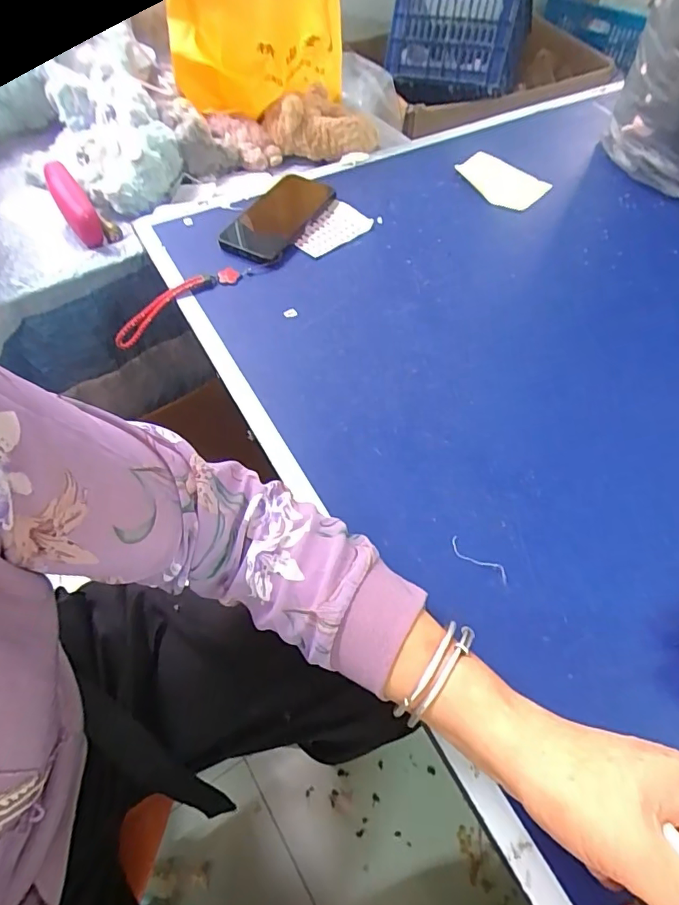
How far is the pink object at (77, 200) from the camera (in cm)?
62.6
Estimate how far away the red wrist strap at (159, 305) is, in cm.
54.9
